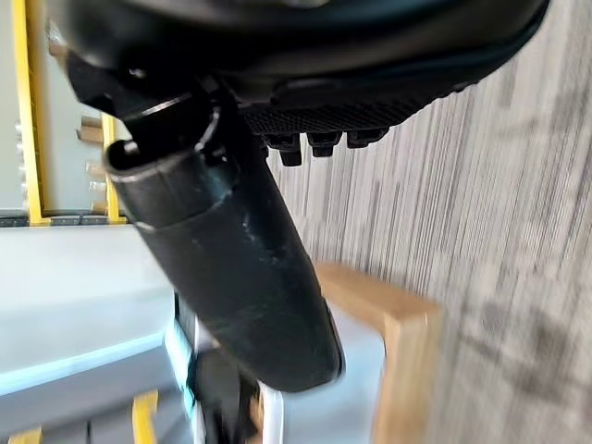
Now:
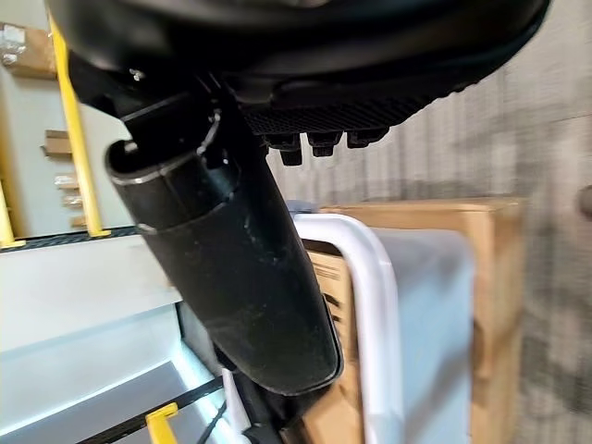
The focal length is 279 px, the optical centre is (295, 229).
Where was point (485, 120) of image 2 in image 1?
[431, 240]
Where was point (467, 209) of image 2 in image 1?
[388, 322]
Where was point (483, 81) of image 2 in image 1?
[435, 209]
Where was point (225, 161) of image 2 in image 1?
on the gripper
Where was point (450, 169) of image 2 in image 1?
[402, 266]
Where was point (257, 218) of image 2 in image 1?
on the gripper
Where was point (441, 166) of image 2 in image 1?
[396, 261]
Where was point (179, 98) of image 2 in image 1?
on the gripper
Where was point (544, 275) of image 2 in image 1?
[448, 373]
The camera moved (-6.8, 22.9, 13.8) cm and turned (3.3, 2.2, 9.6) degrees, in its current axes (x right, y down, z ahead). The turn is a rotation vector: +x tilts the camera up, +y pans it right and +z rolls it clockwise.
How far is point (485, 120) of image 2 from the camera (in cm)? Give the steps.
Match in image 1: (431, 240)
Lens distortion: small
Corrected for the turn = (431, 240) rotated by (-3.3, -2.2, -9.6) degrees = (419, 234)
Parallax in y = 234 - 120 = 114 px
Pixels from centre = 234 - 229 = 5 px
Depth = (focal length × move down - pixels from centre × move ahead) / parallax = (279 × 22.9 - 5 × 13.8) / 114 = (6389.1 - 69) / 114 = 6320.1 / 114 = 55.4 cm
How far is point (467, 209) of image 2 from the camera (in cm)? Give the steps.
Match in image 1: (388, 322)
Lens distortion: small
Corrected for the turn = (388, 322) rotated by (-3.3, -2.2, -9.6) degrees = (394, 323)
Parallax in y = 323 - 209 = 114 px
Pixels from centre = 323 - 229 = 94 px
Depth = (focal length × move down - pixels from centre × move ahead) / parallax = (279 × 22.9 - 94 × 13.8) / 114 = (6389.1 - 1297.2) / 114 = 5091.9 / 114 = 44.7 cm
